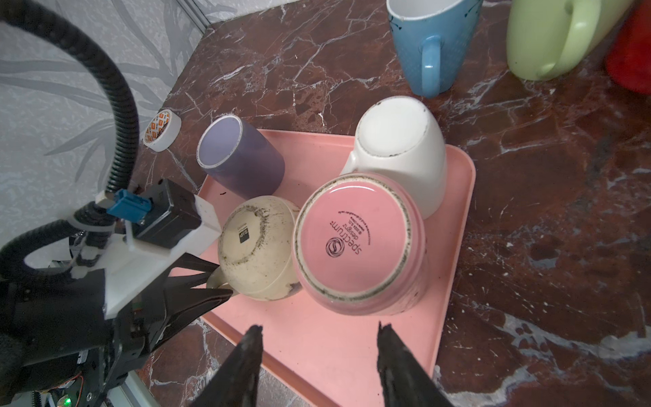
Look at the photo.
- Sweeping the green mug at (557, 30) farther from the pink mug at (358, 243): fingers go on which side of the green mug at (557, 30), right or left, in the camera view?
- left
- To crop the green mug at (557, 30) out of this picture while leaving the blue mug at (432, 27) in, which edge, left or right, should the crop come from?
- right
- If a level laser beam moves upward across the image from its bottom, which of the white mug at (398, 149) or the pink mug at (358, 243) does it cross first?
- the pink mug
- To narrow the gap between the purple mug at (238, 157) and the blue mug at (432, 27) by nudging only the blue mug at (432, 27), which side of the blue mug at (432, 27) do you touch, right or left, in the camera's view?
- right
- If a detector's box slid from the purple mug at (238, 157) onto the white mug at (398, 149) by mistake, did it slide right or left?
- right
